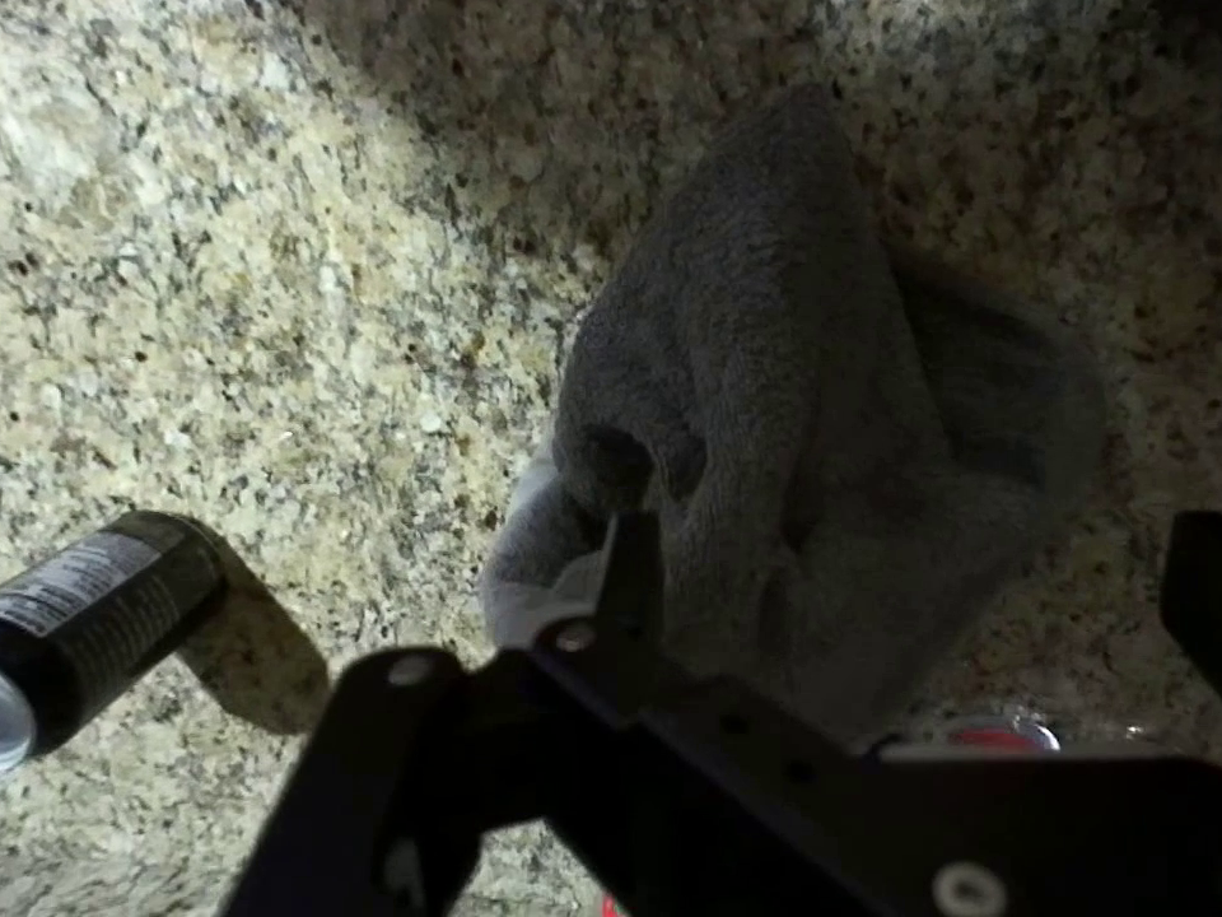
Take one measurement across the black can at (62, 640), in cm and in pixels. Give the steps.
Actual size ≈ 6.3 cm
Opposite edges: (23, 572), (103, 710)
Size in pixels = √((103 − 23)² + (710 − 572)²) = 160 px
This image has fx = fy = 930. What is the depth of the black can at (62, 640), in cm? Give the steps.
Depth = focal length × actual size / size in pixels = 930 × 6.3 / 160 = 36.6 cm
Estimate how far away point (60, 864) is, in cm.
53.0
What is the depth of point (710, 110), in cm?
36.8
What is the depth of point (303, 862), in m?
0.081
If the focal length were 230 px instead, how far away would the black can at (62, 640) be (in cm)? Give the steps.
Depth = focal length × actual size / size in pixels = 230 × 6.3 / 160 = 9.1 cm
